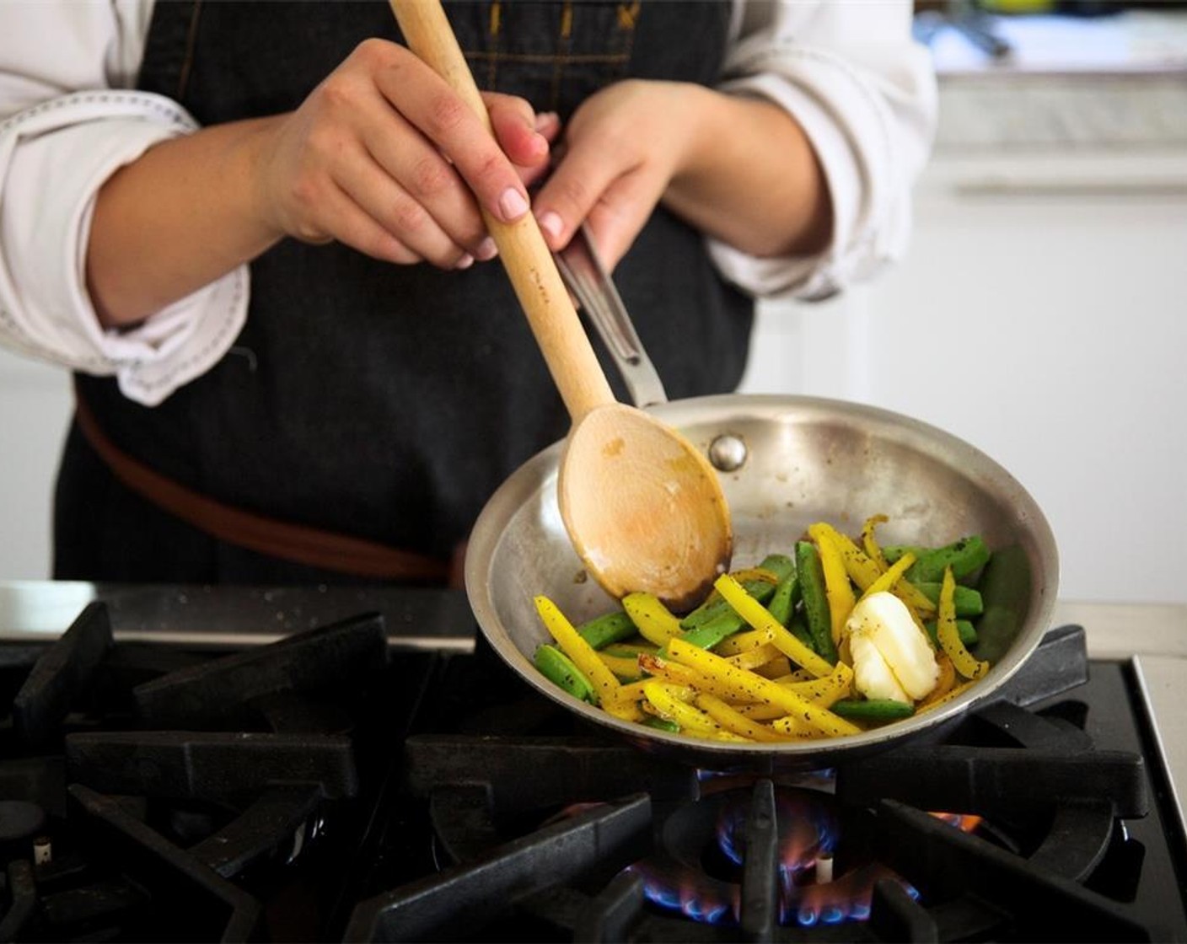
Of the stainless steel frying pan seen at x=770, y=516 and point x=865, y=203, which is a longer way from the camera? Point x=865, y=203
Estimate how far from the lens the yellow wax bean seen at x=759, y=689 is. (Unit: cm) Roughly 79.0 cm
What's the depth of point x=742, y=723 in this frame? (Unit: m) Roughly 0.791 m
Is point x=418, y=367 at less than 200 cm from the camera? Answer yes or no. Yes
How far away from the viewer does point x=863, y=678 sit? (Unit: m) Roughly 0.785 m
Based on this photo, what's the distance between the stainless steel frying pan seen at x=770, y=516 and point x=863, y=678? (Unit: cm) Roughly 14.7 cm
